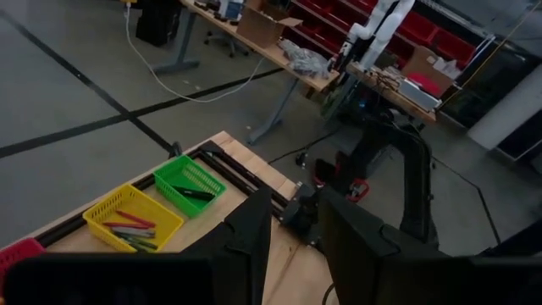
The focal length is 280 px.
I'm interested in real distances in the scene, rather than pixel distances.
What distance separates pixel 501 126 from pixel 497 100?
48.0cm

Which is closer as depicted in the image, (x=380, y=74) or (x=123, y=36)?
(x=380, y=74)

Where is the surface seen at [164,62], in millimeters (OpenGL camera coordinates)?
(-1181, 1011, -2980)

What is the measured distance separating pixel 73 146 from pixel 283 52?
173.4 centimetres

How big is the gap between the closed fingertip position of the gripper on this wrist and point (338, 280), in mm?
34

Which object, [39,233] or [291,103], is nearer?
[39,233]

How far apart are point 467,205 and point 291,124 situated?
2527 mm

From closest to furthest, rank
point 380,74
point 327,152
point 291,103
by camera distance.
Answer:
point 380,74
point 327,152
point 291,103

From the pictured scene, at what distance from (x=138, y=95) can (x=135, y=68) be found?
0.47 m

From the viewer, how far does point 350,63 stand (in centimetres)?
218.6

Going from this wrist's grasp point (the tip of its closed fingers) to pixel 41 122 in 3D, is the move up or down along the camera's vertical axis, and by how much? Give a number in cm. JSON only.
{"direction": "up", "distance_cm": 22.0}

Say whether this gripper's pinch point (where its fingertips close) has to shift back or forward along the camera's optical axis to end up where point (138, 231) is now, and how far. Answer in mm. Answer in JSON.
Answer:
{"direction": "forward", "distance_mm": 460}

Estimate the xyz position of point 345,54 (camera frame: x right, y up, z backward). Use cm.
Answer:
(59.5, 82.5, -224.9)

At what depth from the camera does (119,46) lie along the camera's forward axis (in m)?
2.81

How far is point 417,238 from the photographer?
0.52 meters

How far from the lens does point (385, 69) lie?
2360 millimetres

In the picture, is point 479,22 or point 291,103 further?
point 479,22

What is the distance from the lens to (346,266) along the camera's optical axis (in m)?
0.08

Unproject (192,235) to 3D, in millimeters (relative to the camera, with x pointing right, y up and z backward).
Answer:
(-184, -187, -629)

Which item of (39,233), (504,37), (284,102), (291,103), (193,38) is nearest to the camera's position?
(39,233)

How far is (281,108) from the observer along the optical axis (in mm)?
2599

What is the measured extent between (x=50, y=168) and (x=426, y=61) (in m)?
2.92

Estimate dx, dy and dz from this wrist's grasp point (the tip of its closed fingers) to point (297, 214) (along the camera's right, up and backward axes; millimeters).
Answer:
(60, -149, -662)

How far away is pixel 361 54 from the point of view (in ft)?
7.36

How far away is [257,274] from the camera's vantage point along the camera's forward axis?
71mm

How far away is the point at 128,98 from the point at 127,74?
0.40 meters

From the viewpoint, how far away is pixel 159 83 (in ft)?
8.58
